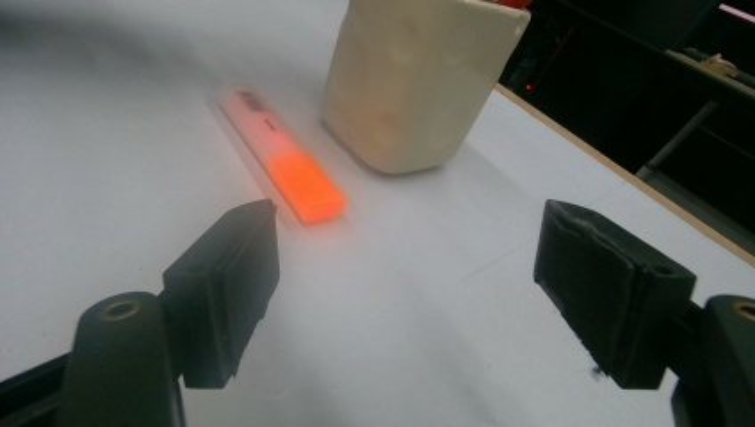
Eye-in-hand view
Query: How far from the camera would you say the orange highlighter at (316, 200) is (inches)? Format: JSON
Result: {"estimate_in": 7.3}
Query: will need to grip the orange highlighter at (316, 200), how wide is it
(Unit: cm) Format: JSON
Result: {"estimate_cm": 2.1}
